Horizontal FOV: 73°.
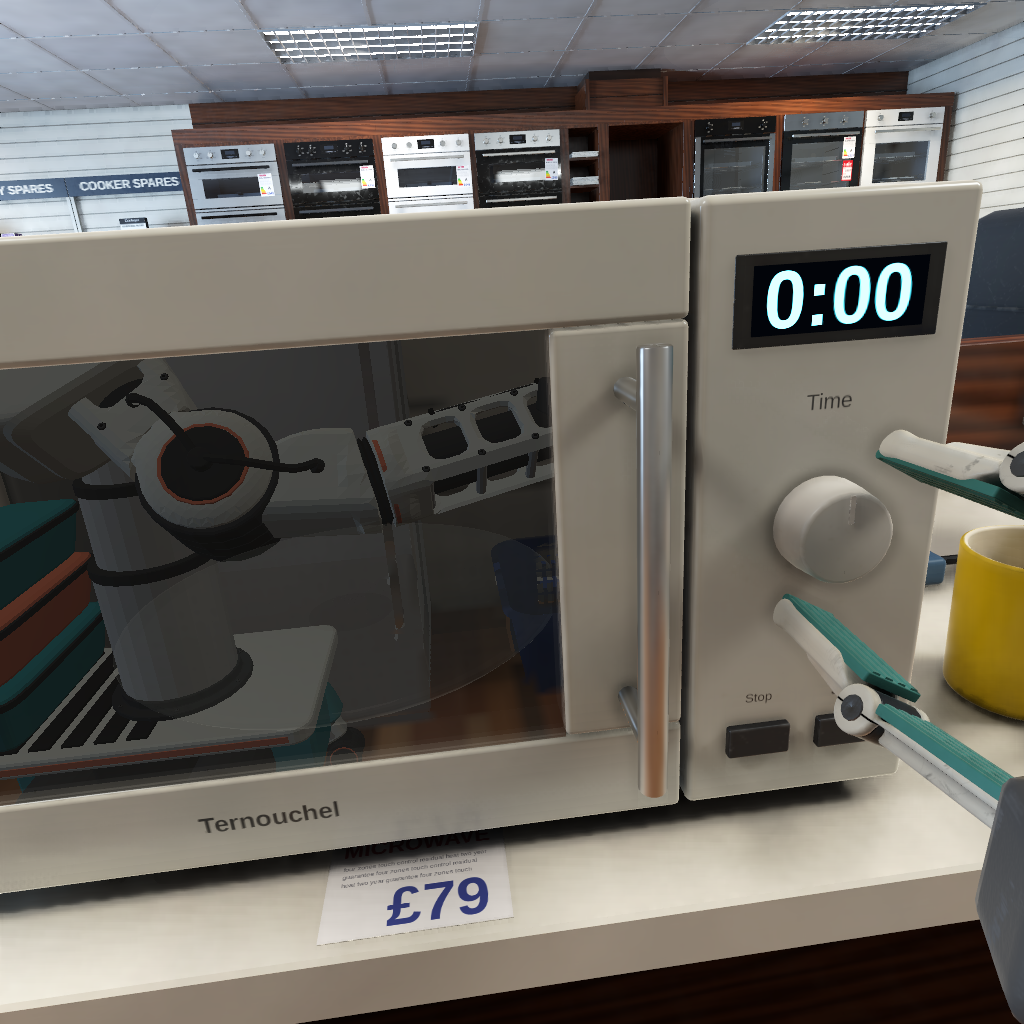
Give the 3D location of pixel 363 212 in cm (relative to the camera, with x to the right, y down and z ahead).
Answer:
(-104.1, -209.9, 481.8)

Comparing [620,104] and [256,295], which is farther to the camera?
[620,104]

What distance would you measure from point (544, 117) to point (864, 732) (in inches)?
210.55

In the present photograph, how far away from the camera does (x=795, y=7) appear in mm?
3912

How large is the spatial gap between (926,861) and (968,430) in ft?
2.086

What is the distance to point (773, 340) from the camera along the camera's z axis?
26.7cm

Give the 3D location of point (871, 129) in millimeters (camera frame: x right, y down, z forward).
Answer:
(2616, -2784, 5003)

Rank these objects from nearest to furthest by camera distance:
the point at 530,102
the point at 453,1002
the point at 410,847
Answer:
1. the point at 410,847
2. the point at 453,1002
3. the point at 530,102

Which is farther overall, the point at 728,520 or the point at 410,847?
the point at 410,847

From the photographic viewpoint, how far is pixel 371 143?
468.7cm

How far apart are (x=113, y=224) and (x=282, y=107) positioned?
1.569 metres

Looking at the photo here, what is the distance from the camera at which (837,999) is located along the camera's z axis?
3.121 ft

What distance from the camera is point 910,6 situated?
401.0cm

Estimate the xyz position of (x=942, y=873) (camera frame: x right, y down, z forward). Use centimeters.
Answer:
(19.4, 16.3, 31.0)

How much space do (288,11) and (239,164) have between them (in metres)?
1.360

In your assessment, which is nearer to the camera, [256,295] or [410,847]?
[256,295]

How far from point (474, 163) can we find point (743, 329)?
5.145 metres

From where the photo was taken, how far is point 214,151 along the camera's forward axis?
4.602 meters

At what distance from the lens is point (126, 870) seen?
314 mm

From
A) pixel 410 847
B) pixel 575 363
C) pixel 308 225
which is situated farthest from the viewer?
pixel 410 847

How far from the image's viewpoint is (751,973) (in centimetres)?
99.3

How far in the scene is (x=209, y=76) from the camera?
445.8cm

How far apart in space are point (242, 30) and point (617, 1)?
201.5 cm
